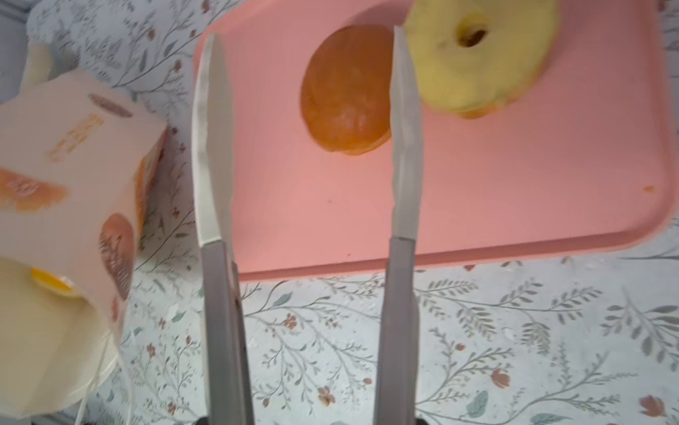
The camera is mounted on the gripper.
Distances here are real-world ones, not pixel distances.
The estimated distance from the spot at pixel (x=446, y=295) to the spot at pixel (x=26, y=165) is 0.34 m.
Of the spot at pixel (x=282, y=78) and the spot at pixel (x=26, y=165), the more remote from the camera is the spot at pixel (x=282, y=78).
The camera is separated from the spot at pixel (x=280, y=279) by 0.35 m.
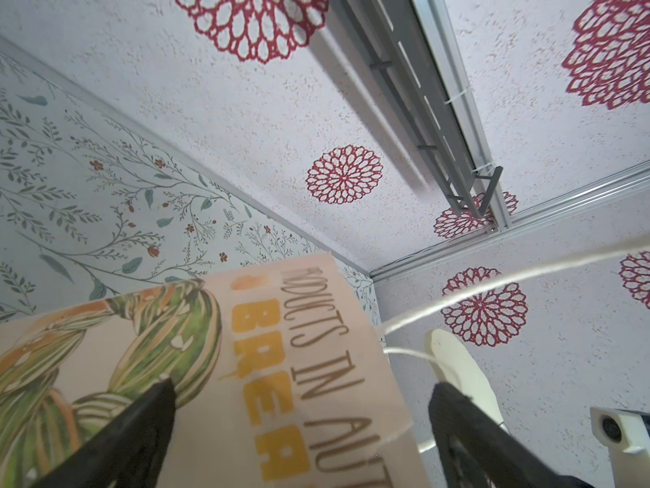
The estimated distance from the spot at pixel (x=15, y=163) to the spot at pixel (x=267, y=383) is 0.39 m.
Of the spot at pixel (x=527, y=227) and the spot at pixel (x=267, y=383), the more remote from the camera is the spot at pixel (x=527, y=227).
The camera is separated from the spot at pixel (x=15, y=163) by 0.27 m.
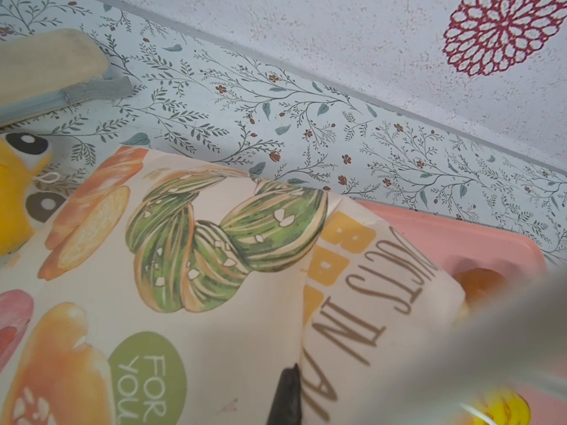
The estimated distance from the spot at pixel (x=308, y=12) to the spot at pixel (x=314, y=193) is 0.43 m.
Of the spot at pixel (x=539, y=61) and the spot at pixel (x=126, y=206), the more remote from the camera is the spot at pixel (x=539, y=61).
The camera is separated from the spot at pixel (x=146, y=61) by 0.42 m.
